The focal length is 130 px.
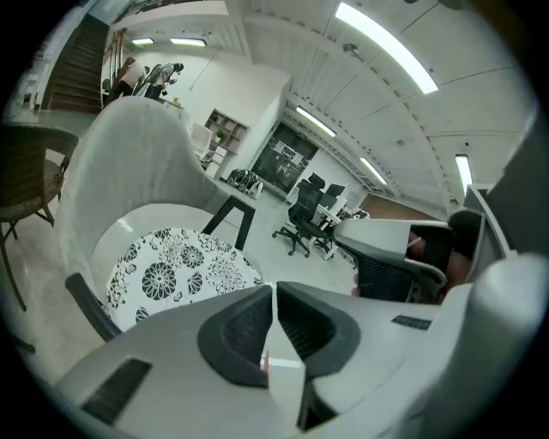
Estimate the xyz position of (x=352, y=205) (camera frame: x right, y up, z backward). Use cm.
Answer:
(320.1, 46.8, -474.0)

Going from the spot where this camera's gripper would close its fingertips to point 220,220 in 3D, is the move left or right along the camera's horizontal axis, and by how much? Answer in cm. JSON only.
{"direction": "left", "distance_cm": 21.9}

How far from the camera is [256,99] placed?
203.3 centimetres

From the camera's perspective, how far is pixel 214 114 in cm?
206.8

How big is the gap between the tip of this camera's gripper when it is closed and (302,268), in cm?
160.4

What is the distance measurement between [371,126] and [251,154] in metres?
3.030

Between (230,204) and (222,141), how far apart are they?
2458mm

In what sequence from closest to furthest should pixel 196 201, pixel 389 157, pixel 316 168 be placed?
pixel 196 201 → pixel 389 157 → pixel 316 168

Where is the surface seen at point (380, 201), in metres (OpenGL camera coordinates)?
(4.019, 0.566, -4.051)

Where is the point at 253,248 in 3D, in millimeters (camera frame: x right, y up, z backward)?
(-218, -339, -1362)

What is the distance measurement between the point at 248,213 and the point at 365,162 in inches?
153.70

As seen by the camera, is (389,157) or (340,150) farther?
(340,150)

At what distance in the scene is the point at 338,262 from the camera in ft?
8.194

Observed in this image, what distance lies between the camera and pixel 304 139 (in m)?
4.025

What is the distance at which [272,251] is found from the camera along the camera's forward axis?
4.970ft

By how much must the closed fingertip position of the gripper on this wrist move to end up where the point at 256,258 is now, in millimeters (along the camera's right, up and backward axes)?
(-183, -361, -1133)

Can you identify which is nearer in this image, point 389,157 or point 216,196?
point 216,196

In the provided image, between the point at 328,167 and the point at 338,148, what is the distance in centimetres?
78.3

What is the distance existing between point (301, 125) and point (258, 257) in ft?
14.466

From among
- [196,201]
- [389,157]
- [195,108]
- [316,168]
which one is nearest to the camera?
[196,201]

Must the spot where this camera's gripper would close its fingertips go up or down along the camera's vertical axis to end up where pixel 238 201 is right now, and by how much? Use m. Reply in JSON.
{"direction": "up", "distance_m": 0.109}

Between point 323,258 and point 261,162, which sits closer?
point 323,258

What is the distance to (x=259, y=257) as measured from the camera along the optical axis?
128.8 centimetres

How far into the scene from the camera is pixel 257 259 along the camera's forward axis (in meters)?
1.254

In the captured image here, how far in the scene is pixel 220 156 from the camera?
82.22 inches

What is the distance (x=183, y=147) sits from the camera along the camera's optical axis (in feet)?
0.996

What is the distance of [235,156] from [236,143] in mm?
256
